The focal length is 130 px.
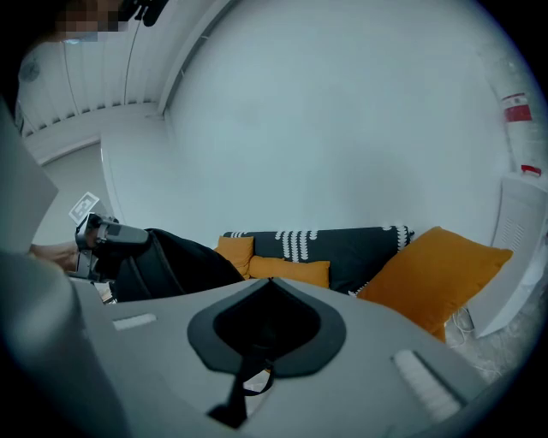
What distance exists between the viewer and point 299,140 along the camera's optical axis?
0.646 metres

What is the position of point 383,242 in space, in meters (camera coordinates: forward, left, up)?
(0.512, -0.544, -0.128)

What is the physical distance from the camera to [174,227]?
64.21 inches

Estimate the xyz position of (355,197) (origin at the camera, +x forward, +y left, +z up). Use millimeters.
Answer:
(585, -425, 97)

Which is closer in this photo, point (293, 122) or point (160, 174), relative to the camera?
point (293, 122)

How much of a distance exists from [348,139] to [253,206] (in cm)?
78.3

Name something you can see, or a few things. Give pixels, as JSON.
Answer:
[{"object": "thin black strap", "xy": [243, 386]}]

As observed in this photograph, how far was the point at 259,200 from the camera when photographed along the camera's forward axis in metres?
0.978

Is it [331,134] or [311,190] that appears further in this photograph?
[311,190]

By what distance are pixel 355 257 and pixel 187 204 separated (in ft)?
7.122

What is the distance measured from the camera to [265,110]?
67.7 centimetres

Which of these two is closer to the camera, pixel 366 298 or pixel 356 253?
pixel 366 298

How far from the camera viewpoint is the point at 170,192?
5.341 ft

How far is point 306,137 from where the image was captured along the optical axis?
24.24 inches

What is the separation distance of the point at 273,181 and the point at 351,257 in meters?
0.656

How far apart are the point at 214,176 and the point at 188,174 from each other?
0.695 meters

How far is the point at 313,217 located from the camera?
767mm

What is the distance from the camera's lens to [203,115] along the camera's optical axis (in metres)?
1.017
